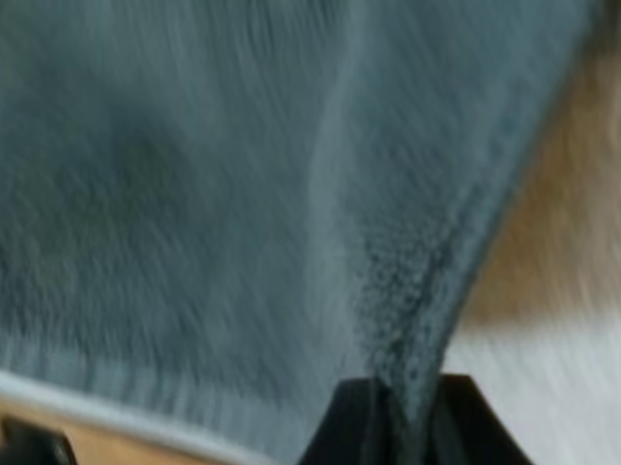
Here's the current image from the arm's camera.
What is the depth value of the point at (584,392)?
[A] 345 millimeters
[B] 201 millimeters
Answer: B
Work out whether the point at (604,92) or the point at (549,336) is the more distant one.
[A] the point at (549,336)
[B] the point at (604,92)
Answer: A
Is the point at (513,406) more distant from the camera than 400 millimeters?
[A] Yes
[B] No
Answer: B
Tell me how far into the scene the point at (549,219) sits, measured from the camera.
[A] 55 millimeters
[B] 357 millimeters
[C] 192 millimeters
[D] 103 millimeters
Answer: C
